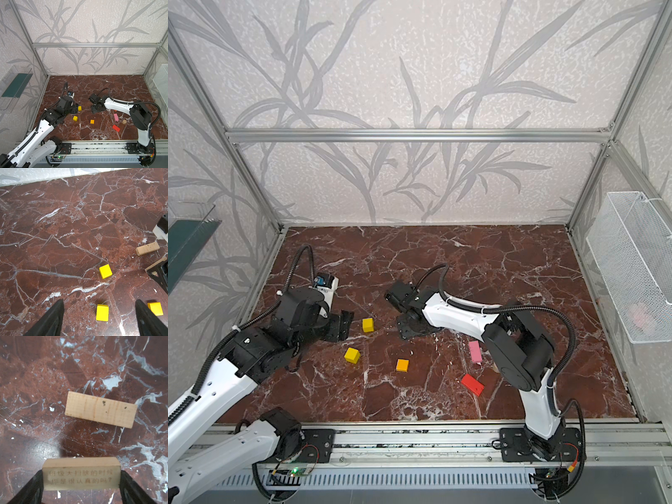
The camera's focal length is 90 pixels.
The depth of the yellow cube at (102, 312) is 23.5 cm.
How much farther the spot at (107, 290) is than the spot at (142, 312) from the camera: 20.5 cm.
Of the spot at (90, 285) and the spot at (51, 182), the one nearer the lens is the spot at (90, 285).
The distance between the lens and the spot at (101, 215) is 36.8 cm.
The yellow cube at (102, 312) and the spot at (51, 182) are 53.4 cm apart.
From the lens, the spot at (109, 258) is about 30.7 cm away.
